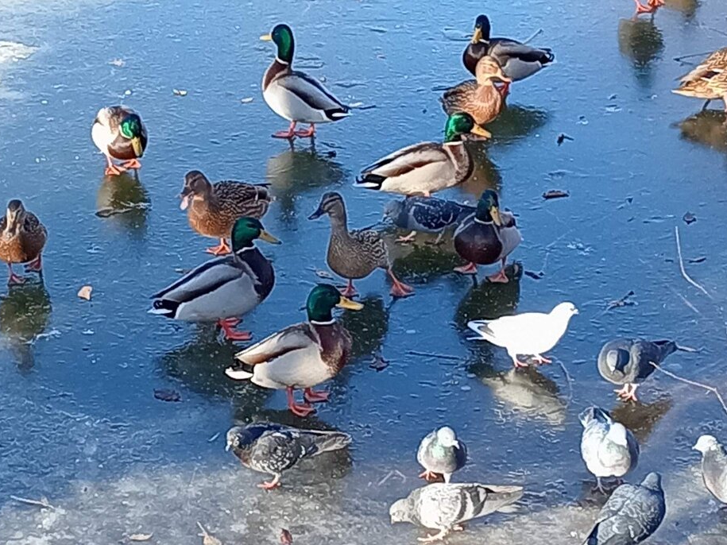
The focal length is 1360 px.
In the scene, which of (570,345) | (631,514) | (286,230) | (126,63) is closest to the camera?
(631,514)

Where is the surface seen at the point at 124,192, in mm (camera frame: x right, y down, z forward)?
(-1237, -413, 7009)

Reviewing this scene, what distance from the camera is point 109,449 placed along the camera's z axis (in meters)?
4.90

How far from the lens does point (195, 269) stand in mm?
5768

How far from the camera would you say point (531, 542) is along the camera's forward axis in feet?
14.4

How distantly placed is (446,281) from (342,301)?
884mm

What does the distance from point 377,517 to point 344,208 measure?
80.6 inches

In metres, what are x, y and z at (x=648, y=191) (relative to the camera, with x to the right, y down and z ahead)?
(1.45, -0.41, 6.92)

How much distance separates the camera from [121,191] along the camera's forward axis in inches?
277

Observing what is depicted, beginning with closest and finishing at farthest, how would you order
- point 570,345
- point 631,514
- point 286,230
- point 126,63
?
point 631,514 → point 570,345 → point 286,230 → point 126,63

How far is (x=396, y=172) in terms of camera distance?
22.5ft

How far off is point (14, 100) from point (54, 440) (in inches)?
141

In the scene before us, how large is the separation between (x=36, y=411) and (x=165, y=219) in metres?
1.82

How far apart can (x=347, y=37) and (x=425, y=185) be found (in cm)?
239

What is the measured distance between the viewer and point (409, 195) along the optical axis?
6883 millimetres

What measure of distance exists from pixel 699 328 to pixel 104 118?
330cm

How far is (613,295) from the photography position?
5.93m

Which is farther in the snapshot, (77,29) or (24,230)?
(77,29)

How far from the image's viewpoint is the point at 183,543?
4.41m

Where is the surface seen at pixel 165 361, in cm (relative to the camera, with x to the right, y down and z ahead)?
(-80, 36, 550)

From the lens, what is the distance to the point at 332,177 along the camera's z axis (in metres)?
7.23

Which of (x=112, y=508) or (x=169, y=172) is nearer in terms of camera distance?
(x=112, y=508)

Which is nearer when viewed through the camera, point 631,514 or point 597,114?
point 631,514
